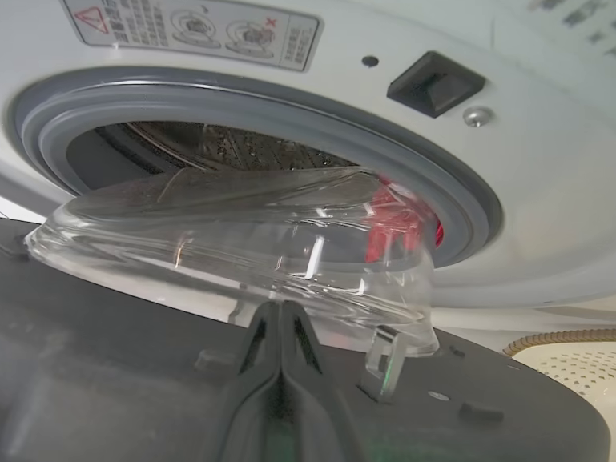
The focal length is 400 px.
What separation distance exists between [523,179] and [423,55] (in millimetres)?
94

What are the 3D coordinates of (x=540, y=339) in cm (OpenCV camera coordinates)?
(23.2, 10.9, 40.5)

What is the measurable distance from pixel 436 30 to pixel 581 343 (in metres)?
0.384

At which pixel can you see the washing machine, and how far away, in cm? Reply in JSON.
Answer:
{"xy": [556, 201], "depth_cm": 21.0}

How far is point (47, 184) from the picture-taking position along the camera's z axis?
0.328 meters

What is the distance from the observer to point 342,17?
12.6 centimetres

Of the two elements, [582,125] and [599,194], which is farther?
[599,194]

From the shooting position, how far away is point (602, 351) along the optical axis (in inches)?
15.64

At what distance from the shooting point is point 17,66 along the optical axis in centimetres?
18.1

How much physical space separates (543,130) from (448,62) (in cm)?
5.2

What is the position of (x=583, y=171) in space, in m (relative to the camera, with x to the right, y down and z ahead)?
(0.116, -0.025, 0.180)

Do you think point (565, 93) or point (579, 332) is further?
point (579, 332)

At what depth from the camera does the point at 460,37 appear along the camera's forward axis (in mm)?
125

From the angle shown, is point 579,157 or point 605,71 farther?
point 579,157

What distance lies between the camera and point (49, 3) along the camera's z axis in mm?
138

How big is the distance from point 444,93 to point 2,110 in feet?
0.820

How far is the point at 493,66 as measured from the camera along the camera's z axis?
0.439 feet

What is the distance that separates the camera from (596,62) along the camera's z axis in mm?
123
